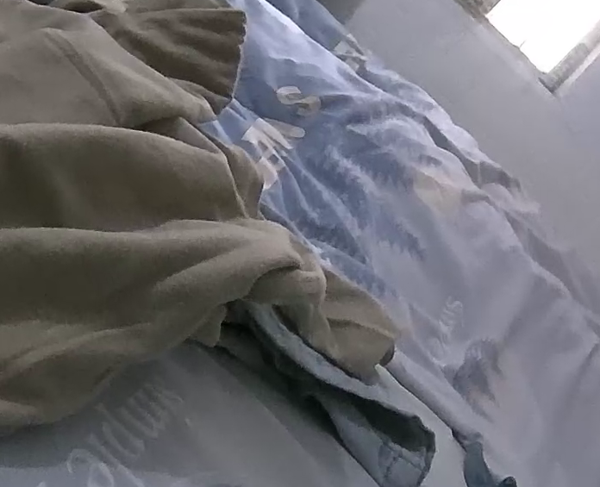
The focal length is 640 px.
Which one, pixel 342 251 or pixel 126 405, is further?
pixel 342 251

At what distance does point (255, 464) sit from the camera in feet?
0.988

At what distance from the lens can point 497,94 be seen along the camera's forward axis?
131.2 cm

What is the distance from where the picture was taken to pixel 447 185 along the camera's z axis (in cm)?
90.8

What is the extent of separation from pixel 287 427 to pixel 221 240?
0.529 ft

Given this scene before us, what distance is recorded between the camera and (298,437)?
0.357 metres

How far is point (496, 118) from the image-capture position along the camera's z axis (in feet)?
4.323

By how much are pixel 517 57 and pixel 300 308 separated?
1.119 meters

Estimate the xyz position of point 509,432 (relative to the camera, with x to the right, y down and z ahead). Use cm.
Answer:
(26.0, 21.9, 73.7)

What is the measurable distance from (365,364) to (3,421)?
247mm

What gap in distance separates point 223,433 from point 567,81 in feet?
4.141

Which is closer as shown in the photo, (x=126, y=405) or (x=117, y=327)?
(x=117, y=327)

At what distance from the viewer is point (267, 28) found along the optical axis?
3.118 ft

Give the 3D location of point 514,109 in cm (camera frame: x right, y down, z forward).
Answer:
(45.5, -30.0, 131.1)

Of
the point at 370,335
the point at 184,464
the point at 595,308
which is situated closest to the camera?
the point at 184,464

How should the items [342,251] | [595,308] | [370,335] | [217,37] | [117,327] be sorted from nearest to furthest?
[117,327]
[217,37]
[370,335]
[342,251]
[595,308]

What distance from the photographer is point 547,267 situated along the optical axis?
3.529 ft

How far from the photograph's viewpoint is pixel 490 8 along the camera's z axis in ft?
4.550

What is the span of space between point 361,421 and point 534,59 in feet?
4.060

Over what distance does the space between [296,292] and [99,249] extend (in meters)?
0.095

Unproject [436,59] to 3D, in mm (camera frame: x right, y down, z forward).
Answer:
(291, -400, 1317)

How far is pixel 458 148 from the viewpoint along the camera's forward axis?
3.533 feet

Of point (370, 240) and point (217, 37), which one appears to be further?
point (370, 240)
